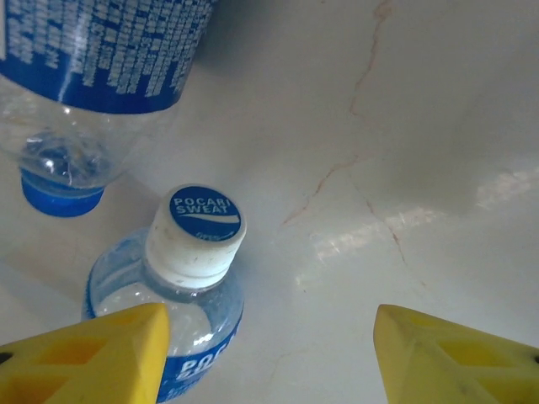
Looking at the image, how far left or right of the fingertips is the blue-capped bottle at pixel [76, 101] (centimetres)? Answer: 4.8 centimetres left.
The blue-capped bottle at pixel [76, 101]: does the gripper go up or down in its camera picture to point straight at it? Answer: Up.
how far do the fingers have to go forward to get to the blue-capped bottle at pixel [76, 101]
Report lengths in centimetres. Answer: Approximately 1.4 centimetres.
